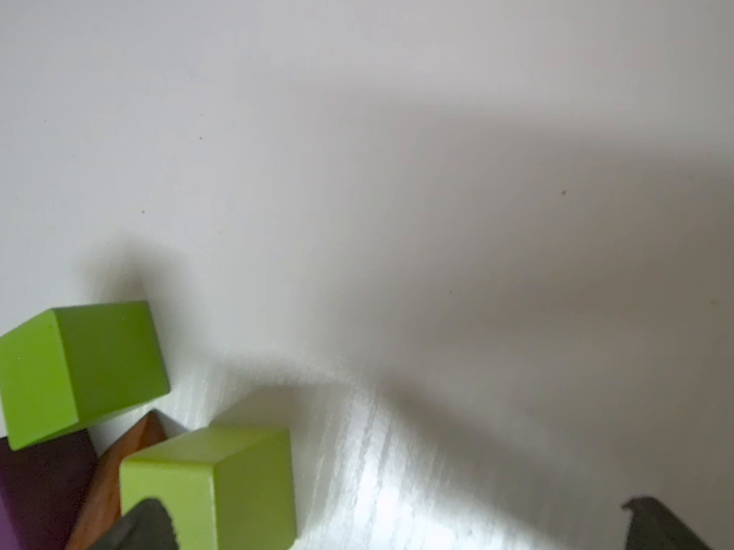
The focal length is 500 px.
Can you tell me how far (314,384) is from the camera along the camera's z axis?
0.14m

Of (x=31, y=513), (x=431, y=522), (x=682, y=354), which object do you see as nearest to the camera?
(x=682, y=354)

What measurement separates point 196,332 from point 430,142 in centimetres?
8.7

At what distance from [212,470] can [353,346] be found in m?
0.04

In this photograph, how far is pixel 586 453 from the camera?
0.11 meters

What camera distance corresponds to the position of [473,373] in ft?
0.40

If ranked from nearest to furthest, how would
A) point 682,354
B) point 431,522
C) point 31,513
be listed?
1. point 682,354
2. point 431,522
3. point 31,513

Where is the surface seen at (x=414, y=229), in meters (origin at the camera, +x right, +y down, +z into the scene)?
(0.013, -0.011, 0.127)

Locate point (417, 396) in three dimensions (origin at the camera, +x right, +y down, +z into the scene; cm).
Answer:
(1.3, 2.8, 12.8)

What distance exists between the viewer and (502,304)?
0.12 m

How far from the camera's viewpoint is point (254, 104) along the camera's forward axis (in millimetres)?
145

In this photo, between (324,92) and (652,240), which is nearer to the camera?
(652,240)

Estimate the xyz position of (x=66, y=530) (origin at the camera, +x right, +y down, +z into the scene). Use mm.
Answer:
(-86, 68, 152)

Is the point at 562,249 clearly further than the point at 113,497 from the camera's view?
No

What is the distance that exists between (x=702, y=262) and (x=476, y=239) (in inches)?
1.88

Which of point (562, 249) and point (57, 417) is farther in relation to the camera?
point (57, 417)

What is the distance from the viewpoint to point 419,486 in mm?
129

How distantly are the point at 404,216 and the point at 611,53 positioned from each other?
0.193 feet

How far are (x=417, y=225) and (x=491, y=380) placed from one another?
0.04 meters

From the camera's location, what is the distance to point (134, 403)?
0.485 ft

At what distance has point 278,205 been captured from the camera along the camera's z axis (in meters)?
0.14

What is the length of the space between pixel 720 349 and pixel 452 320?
0.06m

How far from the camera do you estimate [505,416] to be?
0.394ft
